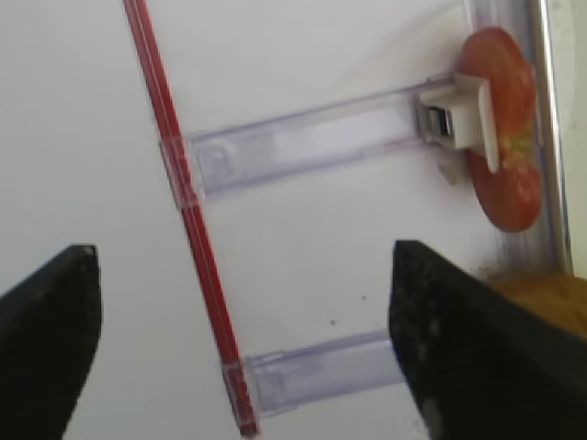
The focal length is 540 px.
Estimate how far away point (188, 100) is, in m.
0.28
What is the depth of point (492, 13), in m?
0.27
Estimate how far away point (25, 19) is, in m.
0.27
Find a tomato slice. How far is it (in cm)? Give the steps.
Position in the image: (508, 193)
Edges: (490, 27), (513, 231)
Span in pixels = √((513 - 490)² + (231 - 27)²) = 205 px
Actual span ≈ 9.1 cm
Depth = focal length · actual span / span in pixels = 540 · 9.1 / 205 = 24.0 cm
